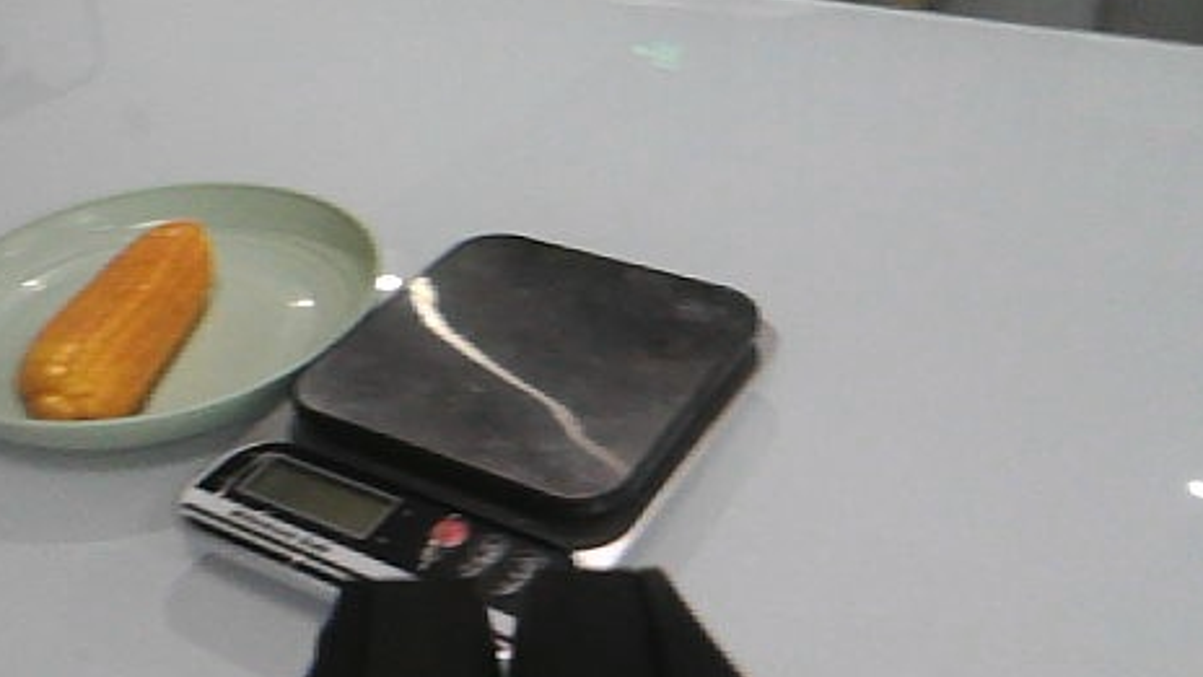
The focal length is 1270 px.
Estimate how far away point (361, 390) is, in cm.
45.5
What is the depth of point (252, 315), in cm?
56.3
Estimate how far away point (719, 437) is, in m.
0.482
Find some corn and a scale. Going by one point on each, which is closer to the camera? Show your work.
Corn: pixel (110, 341), depth ≈ 48.9 cm
Scale: pixel (496, 431), depth ≈ 43.0 cm
Comparison: 43.0 < 48.9
Answer: scale
